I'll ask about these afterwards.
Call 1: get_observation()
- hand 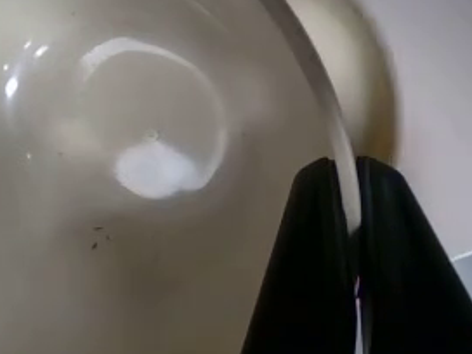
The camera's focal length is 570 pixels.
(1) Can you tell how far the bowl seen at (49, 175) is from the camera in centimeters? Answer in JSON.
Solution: {"answer_cm": 19.5}
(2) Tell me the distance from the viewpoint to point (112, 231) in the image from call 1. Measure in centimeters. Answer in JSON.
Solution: {"answer_cm": 19.4}
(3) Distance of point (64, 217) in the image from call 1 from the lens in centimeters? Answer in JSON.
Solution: {"answer_cm": 19.4}
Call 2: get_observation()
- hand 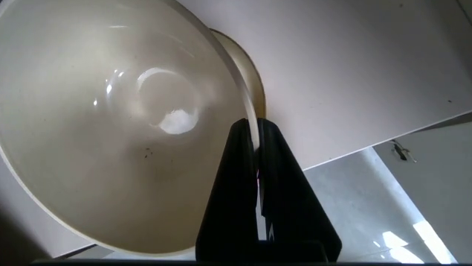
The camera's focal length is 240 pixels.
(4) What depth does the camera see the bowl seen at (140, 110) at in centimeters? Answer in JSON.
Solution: {"answer_cm": 18.4}
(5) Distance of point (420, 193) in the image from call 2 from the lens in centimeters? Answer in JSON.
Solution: {"answer_cm": 35.4}
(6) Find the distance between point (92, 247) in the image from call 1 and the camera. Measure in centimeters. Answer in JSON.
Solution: {"answer_cm": 19.3}
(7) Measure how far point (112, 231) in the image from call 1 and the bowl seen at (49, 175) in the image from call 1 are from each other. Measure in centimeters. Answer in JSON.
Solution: {"answer_cm": 2.7}
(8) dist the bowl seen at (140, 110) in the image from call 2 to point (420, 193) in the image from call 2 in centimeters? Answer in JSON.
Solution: {"answer_cm": 39.6}
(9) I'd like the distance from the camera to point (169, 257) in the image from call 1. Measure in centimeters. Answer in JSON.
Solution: {"answer_cm": 18.8}
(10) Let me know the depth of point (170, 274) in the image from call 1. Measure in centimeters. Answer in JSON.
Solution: {"answer_cm": 18.6}
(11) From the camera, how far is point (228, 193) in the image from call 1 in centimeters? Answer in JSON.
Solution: {"answer_cm": 18.0}
